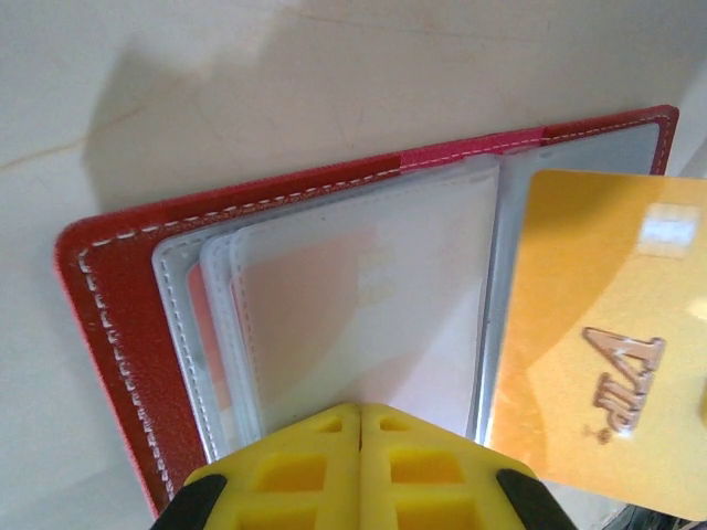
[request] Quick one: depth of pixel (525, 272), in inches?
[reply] 3.9 inches
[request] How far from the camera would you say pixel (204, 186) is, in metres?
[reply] 0.066 metres
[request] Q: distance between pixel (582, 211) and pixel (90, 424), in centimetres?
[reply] 9.9 centimetres
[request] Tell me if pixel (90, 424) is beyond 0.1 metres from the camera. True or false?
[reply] false
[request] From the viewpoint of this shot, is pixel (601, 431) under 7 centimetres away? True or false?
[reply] false
